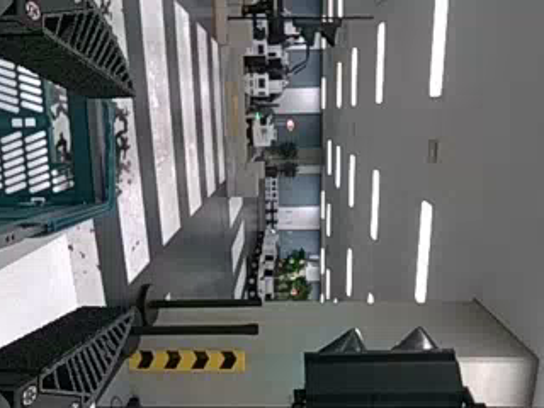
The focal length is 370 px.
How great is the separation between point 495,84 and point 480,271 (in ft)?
4.894

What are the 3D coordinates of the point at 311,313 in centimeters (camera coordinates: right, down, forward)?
(32.3, 88.9, 298.9)

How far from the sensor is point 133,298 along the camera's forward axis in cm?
257.3

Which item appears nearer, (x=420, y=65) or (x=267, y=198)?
(x=420, y=65)

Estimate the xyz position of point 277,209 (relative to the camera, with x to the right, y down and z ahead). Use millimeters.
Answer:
(188, 188, 11688)

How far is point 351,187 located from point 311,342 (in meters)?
6.388

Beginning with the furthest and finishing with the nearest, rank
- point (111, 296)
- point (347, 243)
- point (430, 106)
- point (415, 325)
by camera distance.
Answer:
1. point (347, 243)
2. point (430, 106)
3. point (415, 325)
4. point (111, 296)

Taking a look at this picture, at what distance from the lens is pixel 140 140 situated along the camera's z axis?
8.895 ft

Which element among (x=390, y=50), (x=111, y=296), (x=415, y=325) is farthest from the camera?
(x=390, y=50)

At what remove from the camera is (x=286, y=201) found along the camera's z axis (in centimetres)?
1162.1

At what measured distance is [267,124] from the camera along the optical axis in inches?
354.82

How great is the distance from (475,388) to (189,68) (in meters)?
3.939

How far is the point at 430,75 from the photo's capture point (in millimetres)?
3940

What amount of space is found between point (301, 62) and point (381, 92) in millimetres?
5867

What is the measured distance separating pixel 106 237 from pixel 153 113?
1236 mm

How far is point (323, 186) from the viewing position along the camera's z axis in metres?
11.352

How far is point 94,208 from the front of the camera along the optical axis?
37.2cm

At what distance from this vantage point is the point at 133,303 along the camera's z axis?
101.28 inches

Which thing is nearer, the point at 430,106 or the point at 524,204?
the point at 524,204

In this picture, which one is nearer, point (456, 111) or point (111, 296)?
point (111, 296)

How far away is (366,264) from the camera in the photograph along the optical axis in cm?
715.2

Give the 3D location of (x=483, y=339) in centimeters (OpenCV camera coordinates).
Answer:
(148.0, 94.7, 256.3)

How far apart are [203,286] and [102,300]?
2.506 m
